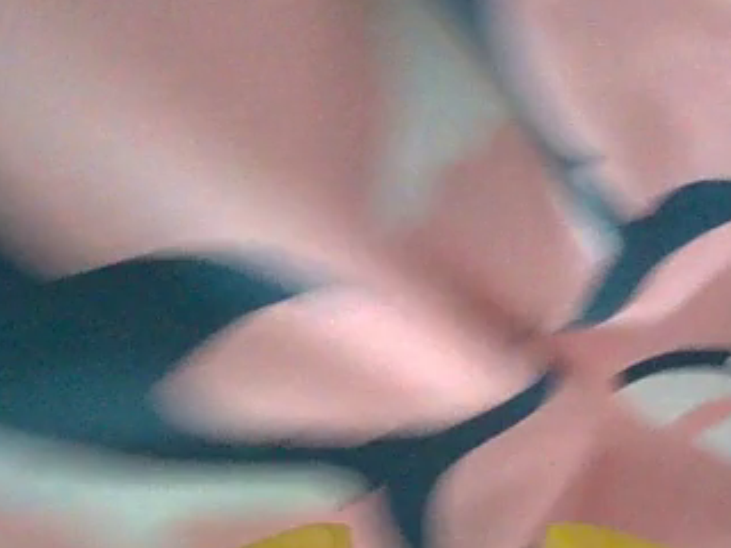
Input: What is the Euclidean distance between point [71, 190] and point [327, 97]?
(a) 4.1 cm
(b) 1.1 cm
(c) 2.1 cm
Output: (a) 4.1 cm
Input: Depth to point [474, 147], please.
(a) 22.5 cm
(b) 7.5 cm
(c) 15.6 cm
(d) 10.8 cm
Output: (c) 15.6 cm
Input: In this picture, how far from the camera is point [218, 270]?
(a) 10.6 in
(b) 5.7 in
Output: (b) 5.7 in
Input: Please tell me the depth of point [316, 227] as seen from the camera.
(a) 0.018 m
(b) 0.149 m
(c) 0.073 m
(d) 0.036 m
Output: (b) 0.149 m
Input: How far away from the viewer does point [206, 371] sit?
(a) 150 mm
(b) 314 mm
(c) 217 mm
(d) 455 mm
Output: (a) 150 mm
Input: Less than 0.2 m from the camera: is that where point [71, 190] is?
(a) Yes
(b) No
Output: (a) Yes
